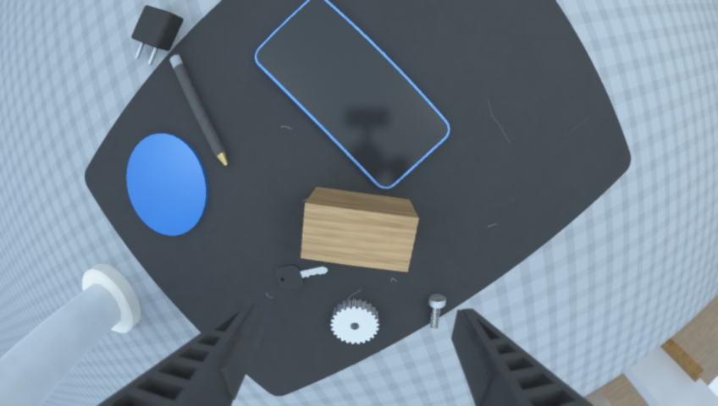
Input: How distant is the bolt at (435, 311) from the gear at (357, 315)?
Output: 7.1 centimeters
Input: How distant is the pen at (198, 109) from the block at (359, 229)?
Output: 16.3 centimeters
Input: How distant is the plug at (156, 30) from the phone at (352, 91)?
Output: 17.5 centimeters
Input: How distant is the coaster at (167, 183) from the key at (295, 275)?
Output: 14.6 centimeters
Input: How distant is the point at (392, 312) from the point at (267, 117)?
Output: 20.5 centimeters
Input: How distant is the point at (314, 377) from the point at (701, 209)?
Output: 56.5 centimeters
